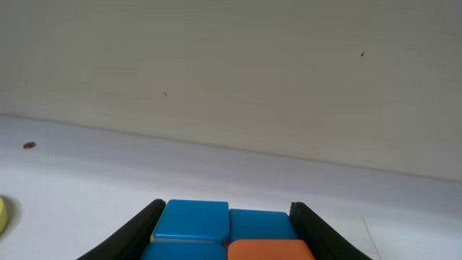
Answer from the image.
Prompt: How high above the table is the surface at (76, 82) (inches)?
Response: Its height is 2.0 inches.

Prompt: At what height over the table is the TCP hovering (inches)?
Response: The tips are 2.3 inches up.

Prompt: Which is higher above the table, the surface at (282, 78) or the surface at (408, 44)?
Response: It's the surface at (408, 44).

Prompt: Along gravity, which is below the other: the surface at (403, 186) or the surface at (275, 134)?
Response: It's the surface at (403, 186).

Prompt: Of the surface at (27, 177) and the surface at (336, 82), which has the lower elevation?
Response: The surface at (27, 177) is lower.

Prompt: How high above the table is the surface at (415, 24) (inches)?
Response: It's 5.2 inches up.

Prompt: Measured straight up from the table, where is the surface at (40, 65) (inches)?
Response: Its height is 2.4 inches.

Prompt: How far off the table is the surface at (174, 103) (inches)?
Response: It's 1.7 inches up.

